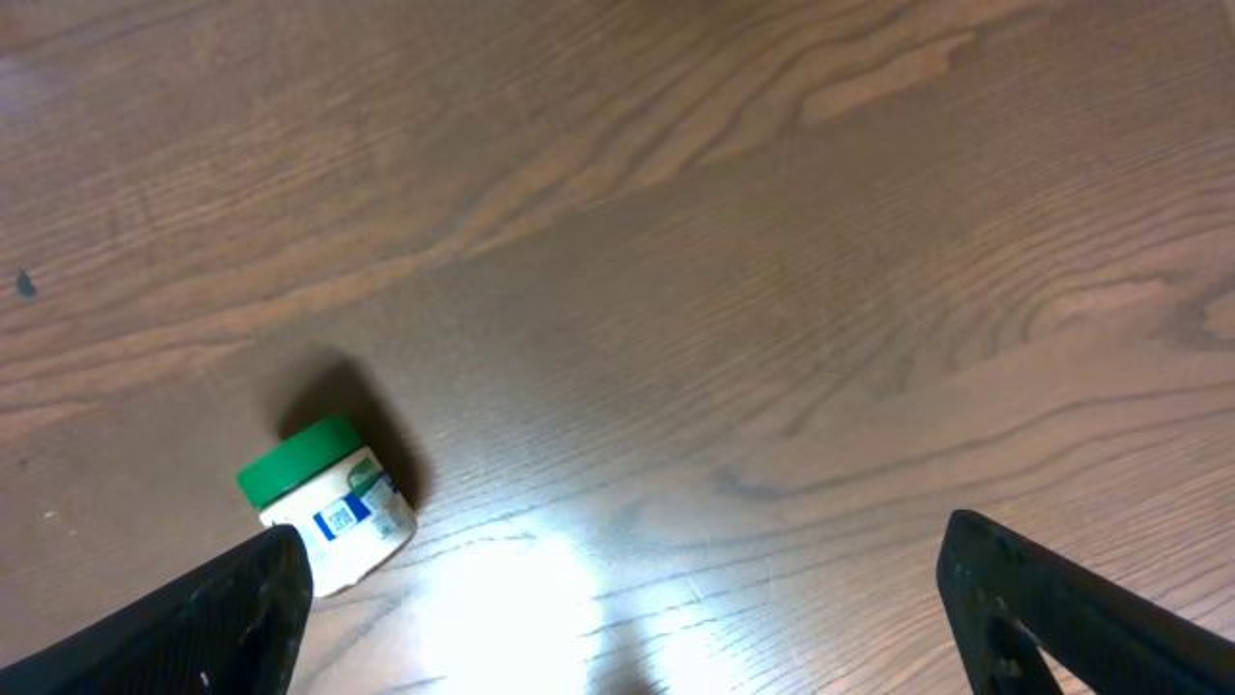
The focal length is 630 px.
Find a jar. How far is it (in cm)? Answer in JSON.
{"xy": [319, 489], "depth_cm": 32.2}
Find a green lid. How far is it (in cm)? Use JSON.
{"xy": [329, 441], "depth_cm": 34.1}
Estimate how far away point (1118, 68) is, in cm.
39.5
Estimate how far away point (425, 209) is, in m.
0.383
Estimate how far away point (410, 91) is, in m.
0.378
